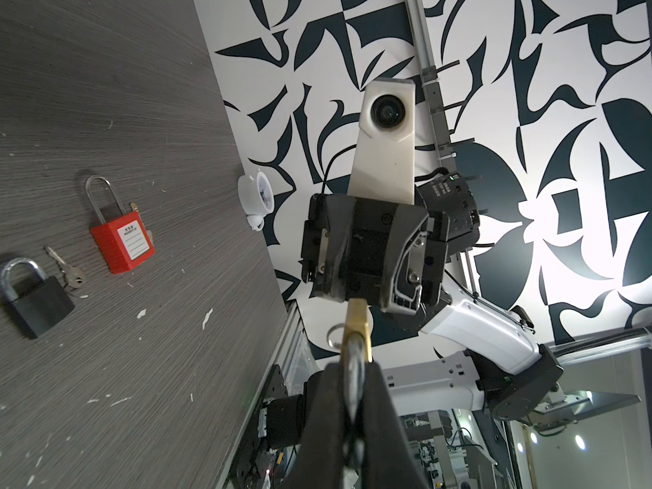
Gripper's trailing side when heading for the small key near (74, 274), camera view: right or left?
Right
Sorting the image centre and the black padlock by x ascending, which comes first, the object or the centre?
The object
Would shifting the gripper to the right, as the camera sees it, shrink its sideways misalignment with the black padlock?
No
If the wrist turned the camera toward the small key near (74, 274), would it be turning right or left?
Left
